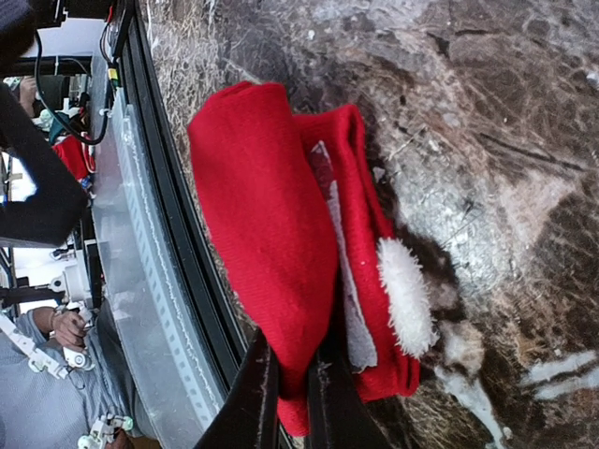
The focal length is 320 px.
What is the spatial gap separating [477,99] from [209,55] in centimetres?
12.1

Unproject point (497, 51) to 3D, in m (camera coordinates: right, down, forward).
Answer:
(0.040, -0.034, 0.047)

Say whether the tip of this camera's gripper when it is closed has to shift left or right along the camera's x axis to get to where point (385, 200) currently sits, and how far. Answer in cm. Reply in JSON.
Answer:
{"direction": "right", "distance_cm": 2.2}

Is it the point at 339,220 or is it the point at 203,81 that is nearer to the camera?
the point at 339,220

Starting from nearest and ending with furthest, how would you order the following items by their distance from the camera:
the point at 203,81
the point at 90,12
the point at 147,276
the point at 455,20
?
the point at 455,20 → the point at 203,81 → the point at 147,276 → the point at 90,12

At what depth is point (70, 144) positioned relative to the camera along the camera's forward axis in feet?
1.52

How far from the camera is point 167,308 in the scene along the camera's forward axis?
0.22 metres

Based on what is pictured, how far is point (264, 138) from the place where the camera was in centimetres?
6.7

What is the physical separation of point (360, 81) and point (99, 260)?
73.4 cm

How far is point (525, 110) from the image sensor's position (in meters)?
0.05

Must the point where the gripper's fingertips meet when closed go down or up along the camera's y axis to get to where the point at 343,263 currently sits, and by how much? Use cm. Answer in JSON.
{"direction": "up", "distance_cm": 2.1}

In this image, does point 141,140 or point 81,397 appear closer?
point 141,140

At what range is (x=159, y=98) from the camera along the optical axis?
0.616 ft

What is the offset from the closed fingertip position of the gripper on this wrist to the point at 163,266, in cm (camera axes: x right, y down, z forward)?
(-8.5, -0.3, 12.0)

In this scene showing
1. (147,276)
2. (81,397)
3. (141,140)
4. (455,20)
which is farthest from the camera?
(81,397)

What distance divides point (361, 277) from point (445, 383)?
35 mm

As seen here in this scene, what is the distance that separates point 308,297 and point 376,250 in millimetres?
18

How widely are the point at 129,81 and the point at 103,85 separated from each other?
0.18m

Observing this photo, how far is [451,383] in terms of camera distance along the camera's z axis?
0.211ft

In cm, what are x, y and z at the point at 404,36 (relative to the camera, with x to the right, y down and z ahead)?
(2.6, -4.4, 6.2)

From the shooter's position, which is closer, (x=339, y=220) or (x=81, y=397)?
(x=339, y=220)

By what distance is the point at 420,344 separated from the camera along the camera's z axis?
0.210 feet

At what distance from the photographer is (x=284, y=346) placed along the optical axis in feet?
0.21

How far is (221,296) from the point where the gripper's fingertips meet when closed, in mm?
78

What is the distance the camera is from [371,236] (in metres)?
0.07

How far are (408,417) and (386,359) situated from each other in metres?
0.03

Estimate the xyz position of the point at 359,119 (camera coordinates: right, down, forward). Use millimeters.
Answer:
(17, -26, 73)
